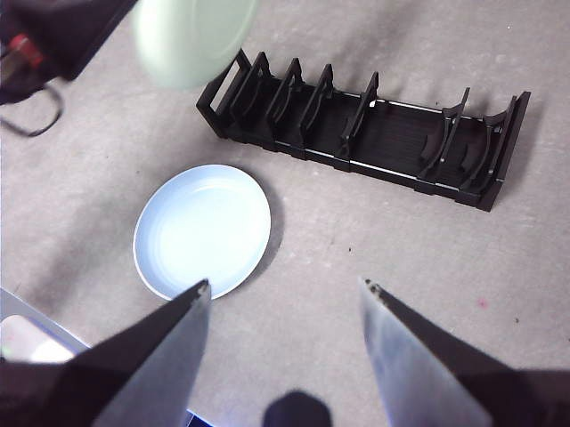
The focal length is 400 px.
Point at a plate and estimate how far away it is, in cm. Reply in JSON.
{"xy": [205, 226], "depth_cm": 56.9}
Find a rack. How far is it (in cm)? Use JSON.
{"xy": [469, 171], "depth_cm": 49.0}
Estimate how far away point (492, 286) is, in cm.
45.2
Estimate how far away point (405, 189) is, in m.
0.521
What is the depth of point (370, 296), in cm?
12.1
